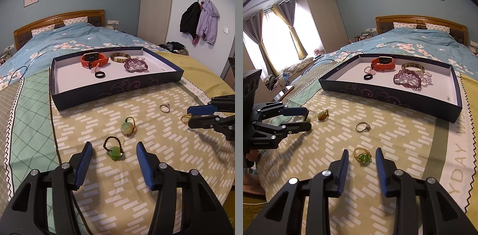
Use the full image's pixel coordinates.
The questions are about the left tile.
From the camera, point x=134, y=39 is more distant than the patterned bedspread @ x=149, y=126 by 30.8 inches.
Point x=178, y=34 sits 50.1 inches from the camera.
The distance of point x=106, y=91 from the patterned bedspread @ x=149, y=126 is about 3.4 inches.
Along the camera's viewing axis, point x=80, y=101 is 6.6 inches out.
In camera coordinates, point x=63, y=117 has a depth of 6.0 inches.
Measured from the camera, point x=178, y=67 is 9.6 inches away.
The estimated depth of point x=106, y=141 from the camera is 5.3 inches.
The camera is separated from point x=106, y=91 by 7.0 inches.
